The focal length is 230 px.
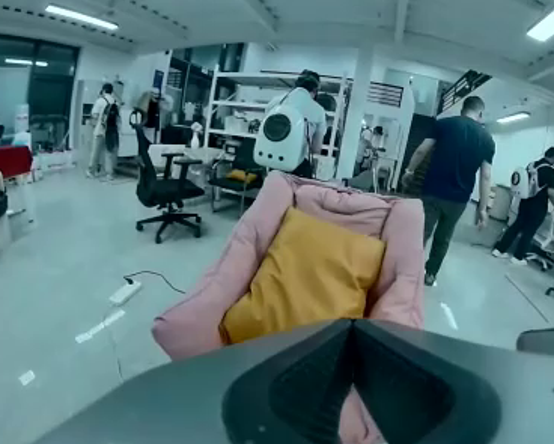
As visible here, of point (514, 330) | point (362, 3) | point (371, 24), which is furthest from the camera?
point (371, 24)

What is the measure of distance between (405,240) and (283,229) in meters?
0.409

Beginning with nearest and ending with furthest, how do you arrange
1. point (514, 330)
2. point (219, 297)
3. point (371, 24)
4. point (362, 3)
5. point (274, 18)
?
1. point (219, 297)
2. point (514, 330)
3. point (362, 3)
4. point (371, 24)
5. point (274, 18)

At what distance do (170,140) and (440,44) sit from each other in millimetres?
5765

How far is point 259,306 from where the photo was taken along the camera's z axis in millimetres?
576

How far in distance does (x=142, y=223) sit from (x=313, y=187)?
2029 mm

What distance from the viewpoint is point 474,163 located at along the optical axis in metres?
1.149

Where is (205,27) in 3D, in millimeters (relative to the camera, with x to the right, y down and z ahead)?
(-1454, -3285, 3312)

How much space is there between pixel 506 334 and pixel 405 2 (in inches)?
126.31

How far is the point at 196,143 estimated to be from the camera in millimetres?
2801

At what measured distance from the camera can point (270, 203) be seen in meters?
0.833

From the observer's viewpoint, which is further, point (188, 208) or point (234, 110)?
point (234, 110)

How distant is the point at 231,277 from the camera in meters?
0.670

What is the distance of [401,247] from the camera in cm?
65.7

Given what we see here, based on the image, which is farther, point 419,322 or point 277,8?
point 277,8

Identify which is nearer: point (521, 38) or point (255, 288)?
point (255, 288)

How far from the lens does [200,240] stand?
7.292 feet

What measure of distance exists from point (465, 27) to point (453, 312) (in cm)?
318.8

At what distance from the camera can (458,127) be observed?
3.748 feet

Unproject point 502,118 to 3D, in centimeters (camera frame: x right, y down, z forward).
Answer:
(464.5, -227.9, 302.1)

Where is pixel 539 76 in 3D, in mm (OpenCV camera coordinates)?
(3289, -1992, 1346)

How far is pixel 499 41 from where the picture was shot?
142.4 cm

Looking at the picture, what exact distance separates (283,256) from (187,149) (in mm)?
2478
